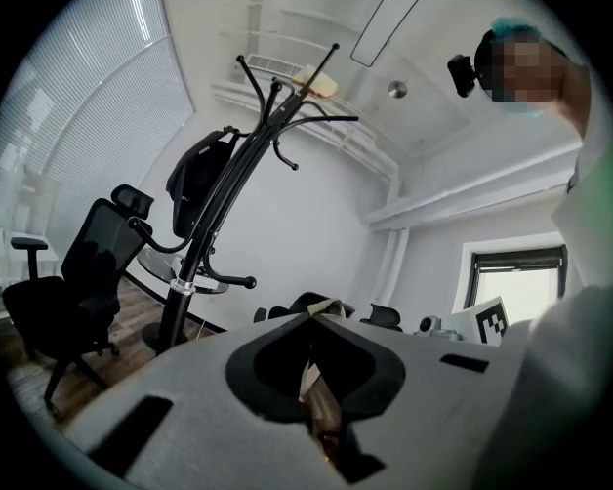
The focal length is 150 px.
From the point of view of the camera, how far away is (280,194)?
1.738m

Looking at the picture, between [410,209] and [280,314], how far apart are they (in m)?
1.447

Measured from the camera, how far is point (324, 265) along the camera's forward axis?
1.789 metres

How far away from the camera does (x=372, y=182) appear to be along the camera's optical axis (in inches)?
80.56

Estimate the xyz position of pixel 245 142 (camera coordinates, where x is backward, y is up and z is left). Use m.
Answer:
(-0.273, 0.225, 0.136)

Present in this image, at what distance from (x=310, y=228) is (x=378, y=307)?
1132 millimetres

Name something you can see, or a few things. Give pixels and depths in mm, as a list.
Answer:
- black backpack (193, 183): 316 mm

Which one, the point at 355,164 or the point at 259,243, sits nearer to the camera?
the point at 259,243

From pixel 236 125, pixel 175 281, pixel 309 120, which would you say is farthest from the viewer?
pixel 236 125

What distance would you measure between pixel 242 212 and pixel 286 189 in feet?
1.969

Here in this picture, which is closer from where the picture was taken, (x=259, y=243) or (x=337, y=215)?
(x=259, y=243)

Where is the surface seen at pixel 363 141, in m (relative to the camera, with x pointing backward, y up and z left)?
(-1.531, 1.296, -0.710)

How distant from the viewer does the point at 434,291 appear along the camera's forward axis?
1.085 meters

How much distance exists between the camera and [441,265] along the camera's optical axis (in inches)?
43.87

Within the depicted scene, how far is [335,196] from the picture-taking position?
1887 mm

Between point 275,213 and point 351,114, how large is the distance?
167.7cm

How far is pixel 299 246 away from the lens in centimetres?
173.4

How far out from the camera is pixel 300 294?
170.0 cm
